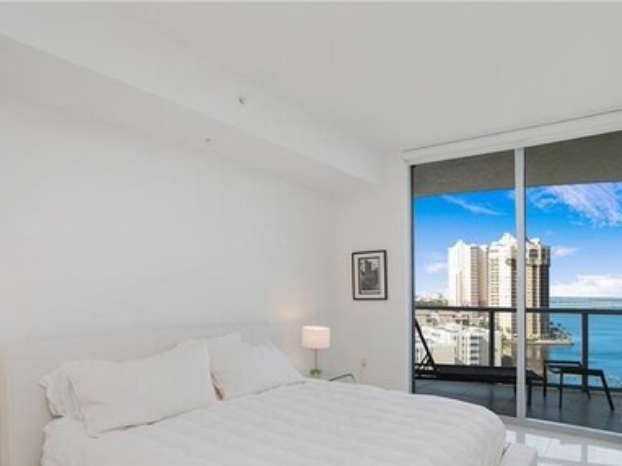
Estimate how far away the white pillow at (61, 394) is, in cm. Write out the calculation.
Edges: (58, 365), (73, 417)
Physical span ~ 29.8 cm
Apparent span = sqrt((73 - 58)**2 + (417 - 365)**2) = 54 px
Focal length ~ 450 px
Depth = focal length * physical span / apparent span = 450 * 29.8 / 54 = 248.3 cm
